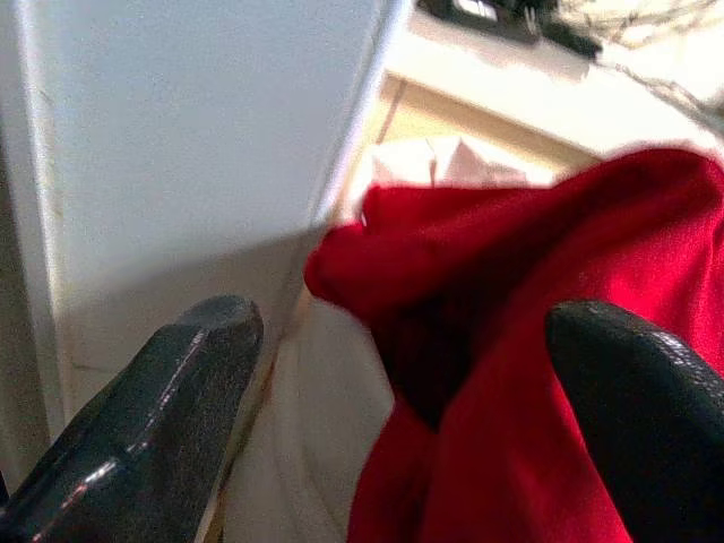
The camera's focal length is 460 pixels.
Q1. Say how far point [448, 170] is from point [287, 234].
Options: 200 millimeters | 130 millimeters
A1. 200 millimeters

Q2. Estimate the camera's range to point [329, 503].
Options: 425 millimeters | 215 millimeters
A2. 215 millimeters

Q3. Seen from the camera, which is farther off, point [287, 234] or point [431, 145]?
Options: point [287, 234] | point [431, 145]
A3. point [431, 145]

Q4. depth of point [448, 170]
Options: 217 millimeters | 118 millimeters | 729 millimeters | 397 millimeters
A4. 397 millimeters

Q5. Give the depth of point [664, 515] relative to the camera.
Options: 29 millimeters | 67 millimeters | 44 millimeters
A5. 67 millimeters

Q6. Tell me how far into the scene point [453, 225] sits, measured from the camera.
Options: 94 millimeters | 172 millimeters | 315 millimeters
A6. 172 millimeters

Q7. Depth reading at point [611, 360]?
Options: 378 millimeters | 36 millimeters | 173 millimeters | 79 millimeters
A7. 79 millimeters

